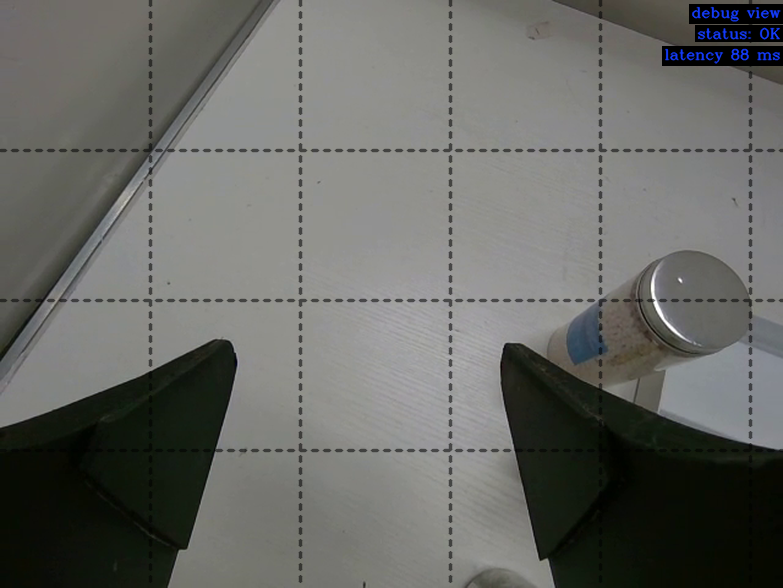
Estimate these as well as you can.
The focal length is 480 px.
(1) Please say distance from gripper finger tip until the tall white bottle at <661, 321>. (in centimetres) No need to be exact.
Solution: ~19 cm
